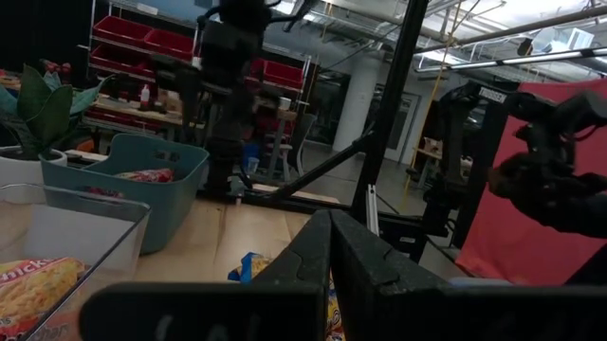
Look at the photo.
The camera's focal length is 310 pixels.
Q1. If I'm looking through this camera, how far away is point (18, 318) (meters)? A rough figure will do. Reply in plain English.
A1. Approximately 0.2 m.

Q2. I need to know: is point (423, 57) nearer the camera than point (542, 51) is? True or false?
A2. false

Q3. What's the depth to point (554, 54) (meters)? A rough figure will do. Reply in plain English.
A3. Maybe 3.6 m.

Q4. Which object has the greater depth, point (493, 61) or point (222, 158)? Reply in plain English.
A4. Probably point (493, 61).

Q5. What's the distance to point (44, 46) from the camera position (meters)? A rough figure will do. Reply in plain English.
A5. Approximately 3.0 m.

